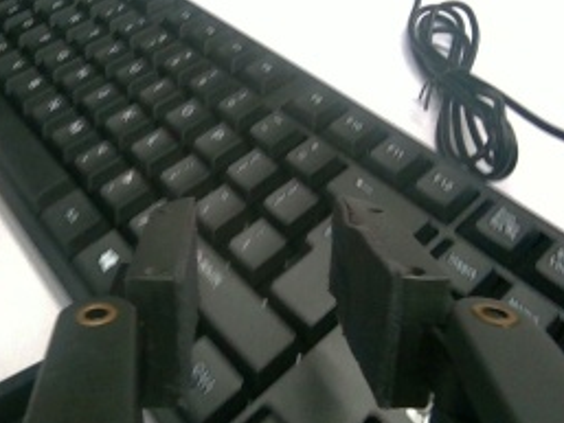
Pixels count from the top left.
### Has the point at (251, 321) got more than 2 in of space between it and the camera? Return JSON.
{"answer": true}

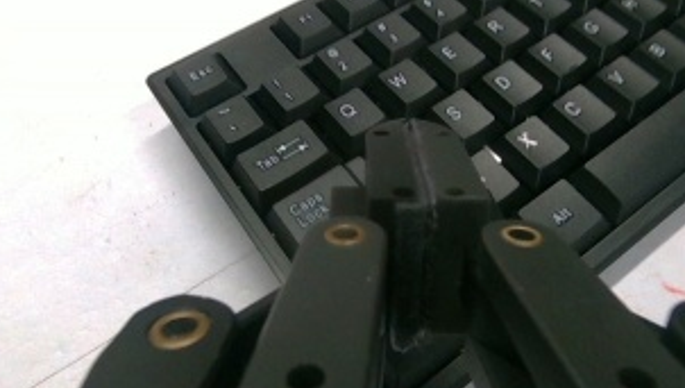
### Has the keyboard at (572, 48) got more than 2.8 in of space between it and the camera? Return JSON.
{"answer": true}

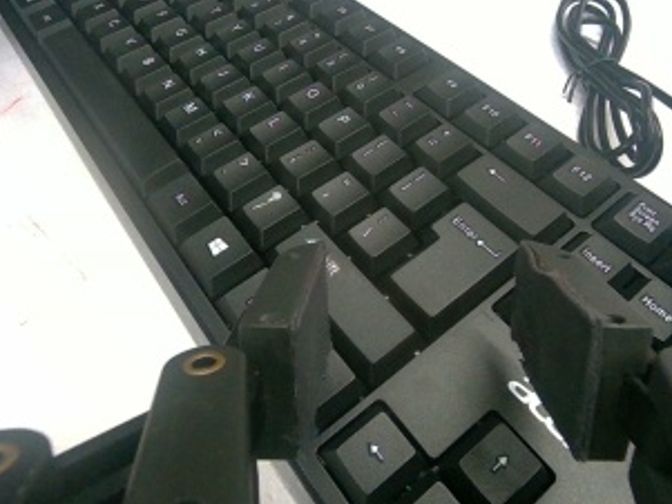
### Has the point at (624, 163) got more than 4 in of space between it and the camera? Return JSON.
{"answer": true}

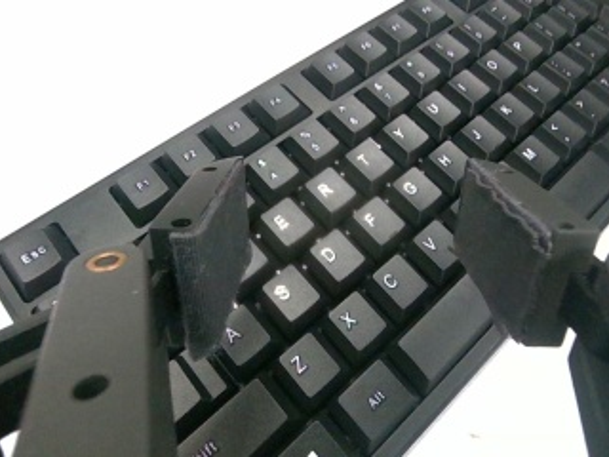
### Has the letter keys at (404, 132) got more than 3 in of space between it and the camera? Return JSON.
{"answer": true}

